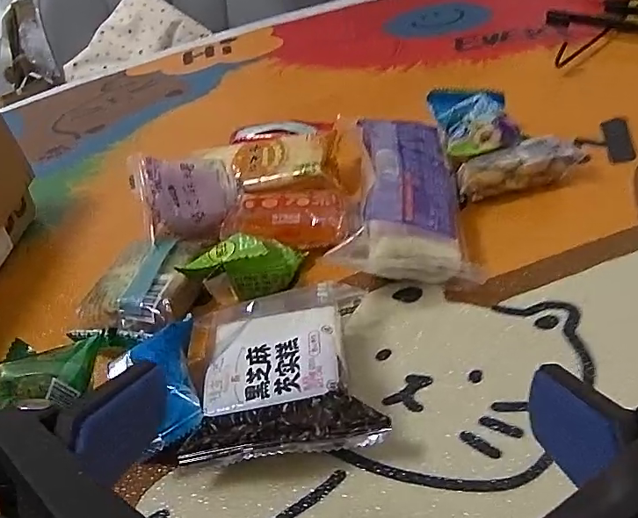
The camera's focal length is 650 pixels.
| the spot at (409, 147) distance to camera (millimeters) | 315 |
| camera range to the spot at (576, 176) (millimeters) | 309 |
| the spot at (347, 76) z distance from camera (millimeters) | 471 |
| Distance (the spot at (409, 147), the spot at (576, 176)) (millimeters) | 86 |
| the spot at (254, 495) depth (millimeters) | 212 |
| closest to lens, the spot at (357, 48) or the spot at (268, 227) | spot at (268, 227) |
